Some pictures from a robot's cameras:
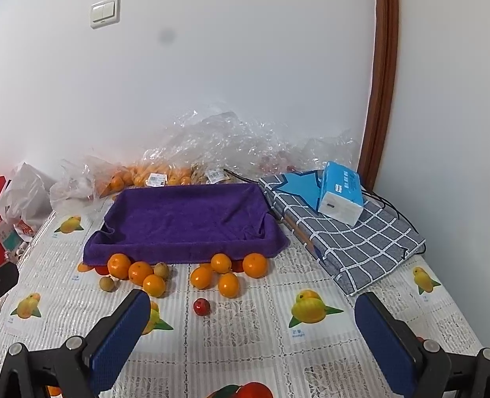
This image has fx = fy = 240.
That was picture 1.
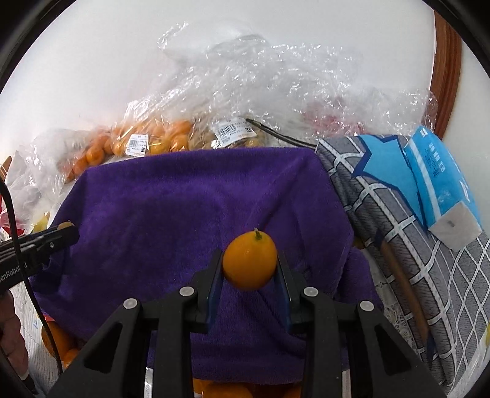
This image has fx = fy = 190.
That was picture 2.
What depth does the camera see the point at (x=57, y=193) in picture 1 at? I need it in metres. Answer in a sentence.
Along the camera's viewing axis, the point at (x=57, y=193) in picture 1 is 0.446 m out.
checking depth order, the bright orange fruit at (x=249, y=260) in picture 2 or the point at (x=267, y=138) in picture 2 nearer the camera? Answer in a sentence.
Out of the bright orange fruit at (x=249, y=260) in picture 2 and the point at (x=267, y=138) in picture 2, closest to the camera is the bright orange fruit at (x=249, y=260) in picture 2.
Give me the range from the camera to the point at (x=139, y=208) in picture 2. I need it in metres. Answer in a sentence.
The point at (x=139, y=208) in picture 2 is at a depth of 0.193 m.
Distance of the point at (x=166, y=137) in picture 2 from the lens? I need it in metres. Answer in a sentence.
Along the camera's viewing axis, the point at (x=166, y=137) in picture 2 is 0.247 m out.
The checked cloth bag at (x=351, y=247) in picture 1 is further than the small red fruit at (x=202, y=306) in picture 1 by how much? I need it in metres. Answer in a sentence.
Taking the small red fruit at (x=202, y=306) in picture 1 as the reference, the checked cloth bag at (x=351, y=247) in picture 1 is farther away by 0.102 m.
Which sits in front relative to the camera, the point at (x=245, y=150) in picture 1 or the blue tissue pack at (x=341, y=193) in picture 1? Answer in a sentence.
Between the blue tissue pack at (x=341, y=193) in picture 1 and the point at (x=245, y=150) in picture 1, the nearer to the camera turns out to be the blue tissue pack at (x=341, y=193) in picture 1.
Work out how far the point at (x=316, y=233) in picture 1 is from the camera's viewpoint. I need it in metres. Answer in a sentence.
From the lens, the point at (x=316, y=233) in picture 1 is about 0.406 m away.
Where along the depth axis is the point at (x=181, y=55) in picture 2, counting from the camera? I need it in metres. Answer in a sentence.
The point at (x=181, y=55) in picture 2 appears at a camera distance of 0.232 m.
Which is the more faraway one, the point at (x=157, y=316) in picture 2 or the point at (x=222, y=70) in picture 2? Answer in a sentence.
Comparing the point at (x=157, y=316) in picture 2 with the point at (x=222, y=70) in picture 2, the object at greater depth is the point at (x=222, y=70) in picture 2.
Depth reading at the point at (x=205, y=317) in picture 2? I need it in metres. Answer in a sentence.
The depth of the point at (x=205, y=317) in picture 2 is 0.066 m.
